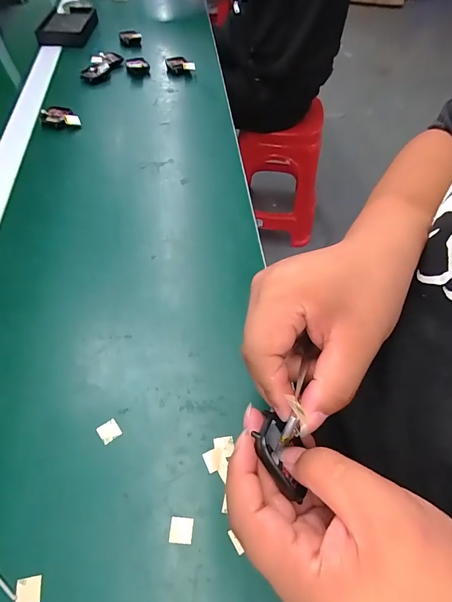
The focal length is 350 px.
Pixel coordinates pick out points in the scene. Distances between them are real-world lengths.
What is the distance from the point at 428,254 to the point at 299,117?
1086 millimetres

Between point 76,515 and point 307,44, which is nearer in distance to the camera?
point 76,515

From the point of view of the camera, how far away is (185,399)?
288mm

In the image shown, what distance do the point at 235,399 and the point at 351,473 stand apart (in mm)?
131

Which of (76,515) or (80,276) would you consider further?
(80,276)

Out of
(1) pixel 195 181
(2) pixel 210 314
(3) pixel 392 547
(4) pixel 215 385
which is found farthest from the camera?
(1) pixel 195 181

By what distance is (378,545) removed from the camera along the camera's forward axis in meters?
0.145

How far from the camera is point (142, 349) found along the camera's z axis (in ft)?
1.032

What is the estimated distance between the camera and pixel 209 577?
21.5 centimetres

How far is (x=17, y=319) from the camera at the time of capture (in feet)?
1.089

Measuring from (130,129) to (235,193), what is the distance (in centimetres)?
20.6

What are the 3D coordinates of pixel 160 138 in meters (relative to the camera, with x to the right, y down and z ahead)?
(-0.098, -0.235, 0.524)

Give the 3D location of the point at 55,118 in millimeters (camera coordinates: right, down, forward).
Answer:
(-258, -272, 535)

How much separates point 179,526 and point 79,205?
14.70 inches

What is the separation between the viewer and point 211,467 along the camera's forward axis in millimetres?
256

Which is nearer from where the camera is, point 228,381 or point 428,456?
point 428,456

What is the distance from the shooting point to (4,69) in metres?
1.394

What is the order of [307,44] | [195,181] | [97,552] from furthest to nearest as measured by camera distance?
[307,44] → [195,181] → [97,552]

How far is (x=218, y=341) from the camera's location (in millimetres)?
322

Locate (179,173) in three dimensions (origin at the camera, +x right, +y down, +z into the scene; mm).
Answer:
(-64, -168, 475)

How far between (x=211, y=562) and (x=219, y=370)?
5.47 inches

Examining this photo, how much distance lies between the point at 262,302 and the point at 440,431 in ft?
0.480

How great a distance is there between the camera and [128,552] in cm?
22.1
